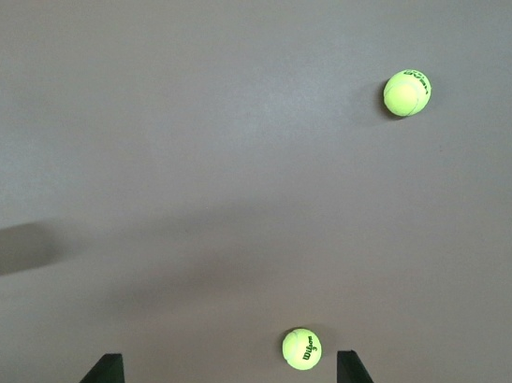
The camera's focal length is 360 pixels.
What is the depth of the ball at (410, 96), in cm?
52.8
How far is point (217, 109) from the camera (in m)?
0.583
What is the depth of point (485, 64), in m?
0.572
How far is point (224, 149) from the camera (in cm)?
59.7
